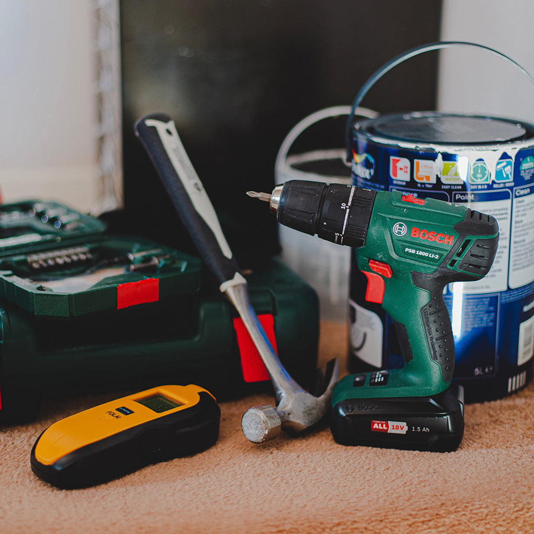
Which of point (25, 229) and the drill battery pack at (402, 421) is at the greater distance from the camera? point (25, 229)
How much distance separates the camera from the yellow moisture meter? approximately 750 millimeters
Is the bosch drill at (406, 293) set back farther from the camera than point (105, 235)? no
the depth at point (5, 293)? approximately 815 millimeters
